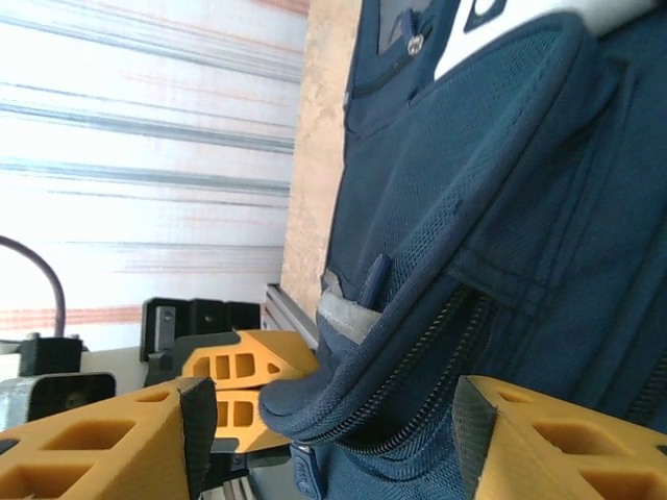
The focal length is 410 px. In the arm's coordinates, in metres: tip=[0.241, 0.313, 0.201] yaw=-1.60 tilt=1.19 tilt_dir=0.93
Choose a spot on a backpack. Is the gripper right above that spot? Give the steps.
Backpack: pixel (498, 239)
Spot straight below the gripper: (451, 387)
Offset right in the image ≈ 0.010 m
Offset up in the image ≈ 0.039 m
Image right, in the arm's axes = (cos(yaw), sin(yaw)) = (cos(-1.60), sin(-1.60)) = (-0.029, -1.000)
Image up, in the arm's axes = (-sin(yaw), cos(yaw)) = (1.000, -0.029)
Move = offset right × image right + offset up × image up = 0.010 × (-0.029, -1.000) + 0.039 × (1.000, -0.029) = (0.039, -0.011) m
Target = tip + move = (0.241, 0.313) + (0.039, -0.011) = (0.280, 0.302) m
Length of the move = √(0.039² + (-0.011)²) = 0.041 m
Lined up (within 0.02 m)? 0.041 ≥ 0.02, so no
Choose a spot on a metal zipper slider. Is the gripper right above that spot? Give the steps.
Metal zipper slider: pixel (306, 473)
Spot straight below the gripper: (451, 387)
Offset right in the image ≈ -0.066 m
Offset up in the image ≈ -0.044 m
Image right, in the arm's axes = (cos(yaw), sin(yaw)) = (cos(-1.60), sin(-1.60)) = (-0.029, -1.000)
Image up, in the arm's axes = (-sin(yaw), cos(yaw)) = (1.000, -0.029)
Move = offset right × image right + offset up × image up = -0.066 × (-0.029, -1.000) + (-0.044) × (1.000, -0.029) = (-0.042, 0.067) m
Target = tip + move = (0.241, 0.313) + (-0.042, 0.067) = (0.199, 0.380) m
Length of the move = √((-0.042)² + 0.067²) = 0.079 m
Lined up (within 0.02 m)? 0.079 ≥ 0.02, so no
